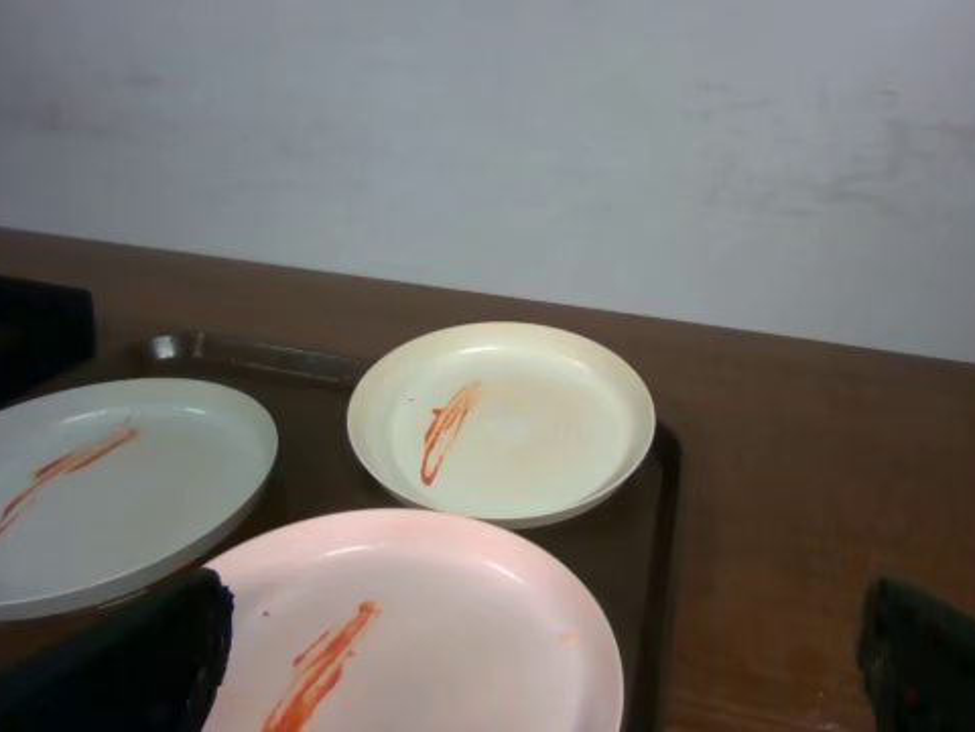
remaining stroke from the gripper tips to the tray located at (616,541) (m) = 0.214
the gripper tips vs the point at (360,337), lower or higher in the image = lower
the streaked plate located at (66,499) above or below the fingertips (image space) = above
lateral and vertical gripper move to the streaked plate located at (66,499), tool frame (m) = 0.259 to the left and 0.143 down
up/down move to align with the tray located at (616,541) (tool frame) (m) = 0.165 down
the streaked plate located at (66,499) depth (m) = 0.354
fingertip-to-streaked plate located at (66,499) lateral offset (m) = 0.259 to the left
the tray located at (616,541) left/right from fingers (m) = 0.040 to the right
